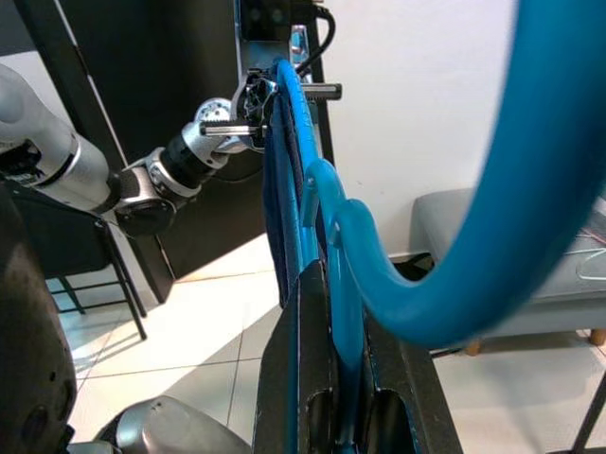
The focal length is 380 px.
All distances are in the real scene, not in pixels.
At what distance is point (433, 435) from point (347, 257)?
31mm

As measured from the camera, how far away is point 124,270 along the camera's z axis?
4.364 feet

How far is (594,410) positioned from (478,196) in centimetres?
100.6

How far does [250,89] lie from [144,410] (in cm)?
33.6

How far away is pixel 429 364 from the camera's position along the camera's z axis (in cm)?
6.8

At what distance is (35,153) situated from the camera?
12.24 inches

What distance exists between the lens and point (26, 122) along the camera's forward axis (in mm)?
292

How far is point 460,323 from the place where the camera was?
0.056 metres

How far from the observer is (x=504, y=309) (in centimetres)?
5.5

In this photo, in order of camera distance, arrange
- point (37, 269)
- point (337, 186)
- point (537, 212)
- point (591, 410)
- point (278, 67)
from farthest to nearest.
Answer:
point (591, 410)
point (37, 269)
point (278, 67)
point (337, 186)
point (537, 212)

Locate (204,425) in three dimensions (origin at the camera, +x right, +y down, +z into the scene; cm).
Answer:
(-11.0, 23.9, 43.8)

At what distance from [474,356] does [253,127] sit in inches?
45.15

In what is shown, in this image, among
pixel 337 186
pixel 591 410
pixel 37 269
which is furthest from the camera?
pixel 591 410

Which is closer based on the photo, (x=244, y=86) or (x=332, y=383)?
(x=332, y=383)

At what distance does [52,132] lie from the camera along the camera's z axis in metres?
0.319

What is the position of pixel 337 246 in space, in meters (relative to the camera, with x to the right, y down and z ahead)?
(0.007, 0.005, 0.070)

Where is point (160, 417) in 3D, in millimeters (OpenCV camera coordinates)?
(-145, 207, 395)

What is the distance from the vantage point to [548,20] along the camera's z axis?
0.051m

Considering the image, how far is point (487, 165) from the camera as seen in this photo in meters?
0.057

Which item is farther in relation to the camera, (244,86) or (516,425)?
(516,425)

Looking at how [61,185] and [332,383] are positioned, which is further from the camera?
[61,185]

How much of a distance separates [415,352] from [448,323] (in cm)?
1.5
